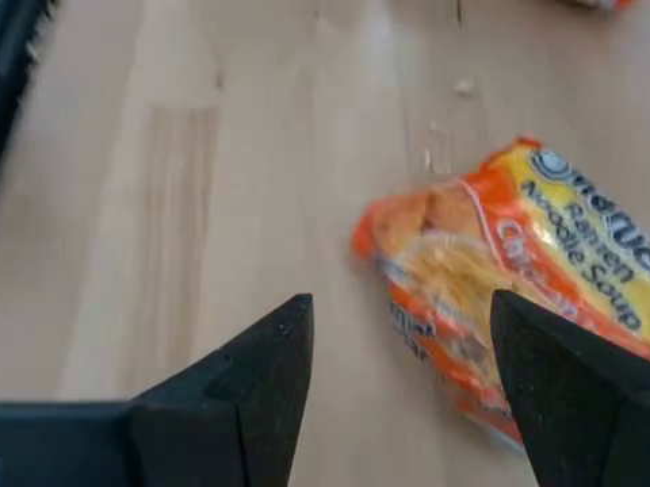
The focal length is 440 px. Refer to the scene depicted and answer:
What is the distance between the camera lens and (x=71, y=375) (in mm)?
164

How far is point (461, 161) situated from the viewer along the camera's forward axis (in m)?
0.216

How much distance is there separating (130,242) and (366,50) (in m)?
0.162

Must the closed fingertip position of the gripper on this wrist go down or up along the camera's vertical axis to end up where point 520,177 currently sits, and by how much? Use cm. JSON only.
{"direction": "up", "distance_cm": 4.4}

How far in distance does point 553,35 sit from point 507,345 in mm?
245

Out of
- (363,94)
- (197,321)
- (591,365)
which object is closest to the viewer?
(591,365)

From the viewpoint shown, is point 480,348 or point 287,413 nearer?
point 287,413

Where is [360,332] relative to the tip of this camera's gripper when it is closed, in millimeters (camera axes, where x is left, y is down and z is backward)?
(5, 15, -60)

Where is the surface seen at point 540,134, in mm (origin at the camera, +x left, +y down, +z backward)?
(-115, -58, -225)

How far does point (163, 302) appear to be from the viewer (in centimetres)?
17.6

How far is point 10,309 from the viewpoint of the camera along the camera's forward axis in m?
0.174

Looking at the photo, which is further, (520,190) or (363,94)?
(363,94)

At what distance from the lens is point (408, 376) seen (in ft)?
0.523

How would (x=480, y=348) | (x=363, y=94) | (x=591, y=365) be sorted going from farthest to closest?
1. (x=363, y=94)
2. (x=480, y=348)
3. (x=591, y=365)

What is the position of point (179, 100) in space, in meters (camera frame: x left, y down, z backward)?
(0.073, -0.072, -0.227)

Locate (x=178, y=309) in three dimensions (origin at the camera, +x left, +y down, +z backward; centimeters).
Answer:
(5.6, 2.5, -17.5)

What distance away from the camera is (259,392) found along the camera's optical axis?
6.6 cm

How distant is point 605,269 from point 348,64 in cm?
16.9

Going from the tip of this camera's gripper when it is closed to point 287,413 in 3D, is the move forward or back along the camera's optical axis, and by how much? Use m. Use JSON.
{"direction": "back", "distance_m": 0.026}

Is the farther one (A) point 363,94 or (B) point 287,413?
(A) point 363,94

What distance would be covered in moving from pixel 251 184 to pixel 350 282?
0.213 feet

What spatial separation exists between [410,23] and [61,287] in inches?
8.96

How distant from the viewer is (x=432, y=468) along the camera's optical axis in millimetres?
145

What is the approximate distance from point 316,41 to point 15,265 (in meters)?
0.182

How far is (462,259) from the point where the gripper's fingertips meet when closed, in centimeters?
5.4

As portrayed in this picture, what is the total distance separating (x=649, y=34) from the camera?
0.264 metres

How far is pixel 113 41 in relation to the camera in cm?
24.4
